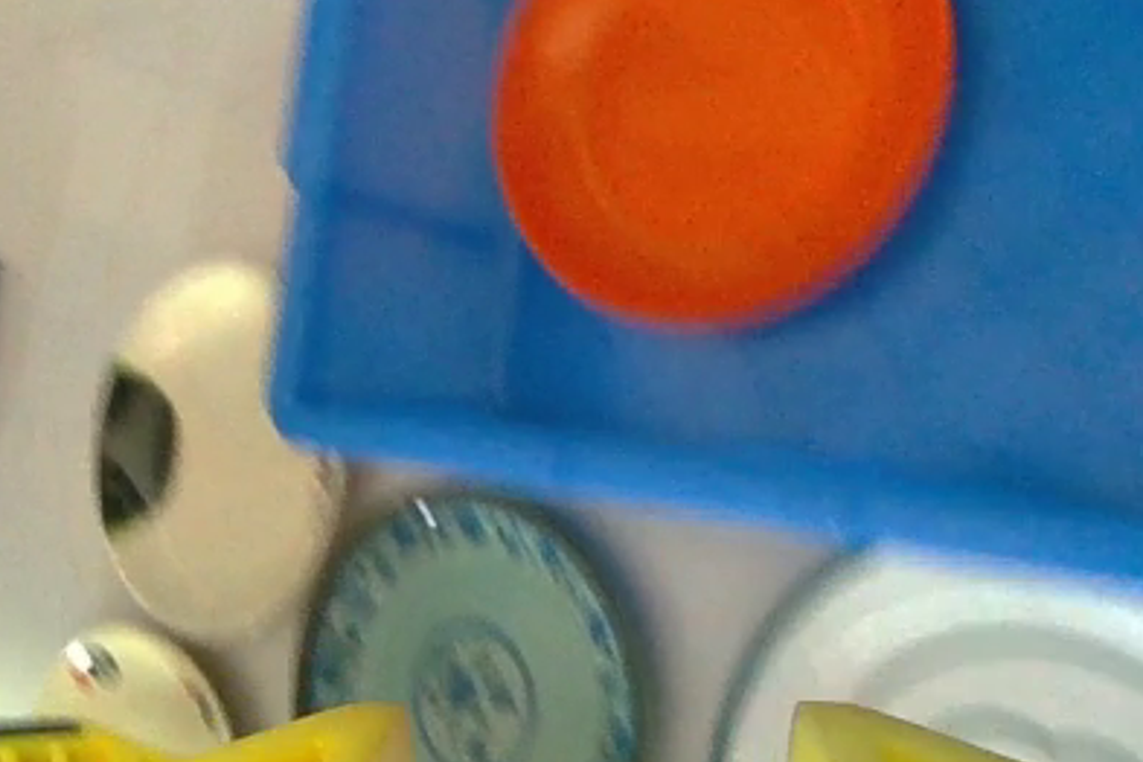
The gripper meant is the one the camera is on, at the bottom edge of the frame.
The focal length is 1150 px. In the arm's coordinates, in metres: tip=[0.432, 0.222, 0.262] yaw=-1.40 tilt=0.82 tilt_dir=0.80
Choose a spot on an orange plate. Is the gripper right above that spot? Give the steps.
Orange plate: pixel (725, 77)
Going straight down, the gripper lands at: (1086, 615)
Error right in the picture ≈ -0.095 m
Error up in the picture ≈ 0.161 m
Picture right, in the arm's axes = (cos(yaw), sin(yaw)) = (cos(-1.40), sin(-1.40)) = (0.170, -0.985)
Picture up, in the arm's axes = (-sin(yaw), cos(yaw)) = (0.985, 0.170)
Move = error right · picture right + error up · picture up = -0.095 · (0.170, -0.985) + 0.161 · (0.985, 0.170) = (0.142, 0.121) m
Goal = tip + move = (0.432, 0.222) + (0.142, 0.121) = (0.574, 0.343) m
Length of the move = √(0.142² + 0.121²) = 0.187 m
Lined up (within 0.02 m)? 0.187 ≥ 0.02, so no
